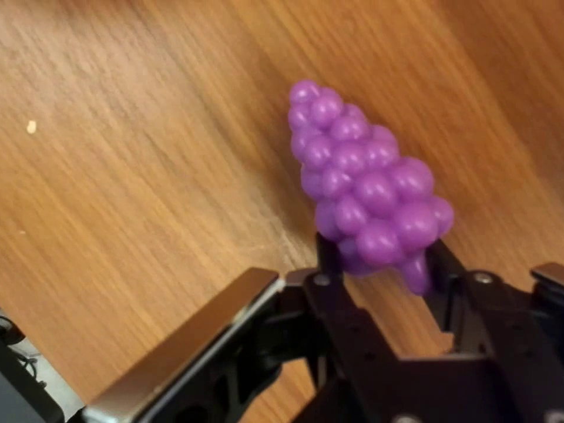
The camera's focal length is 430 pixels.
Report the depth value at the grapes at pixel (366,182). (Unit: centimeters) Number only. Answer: 14.4
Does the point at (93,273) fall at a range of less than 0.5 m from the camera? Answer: Yes.
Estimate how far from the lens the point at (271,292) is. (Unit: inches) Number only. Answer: 4.6
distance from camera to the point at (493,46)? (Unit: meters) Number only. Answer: 0.165
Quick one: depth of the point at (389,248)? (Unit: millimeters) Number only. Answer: 138
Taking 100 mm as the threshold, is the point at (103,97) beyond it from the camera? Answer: Yes.
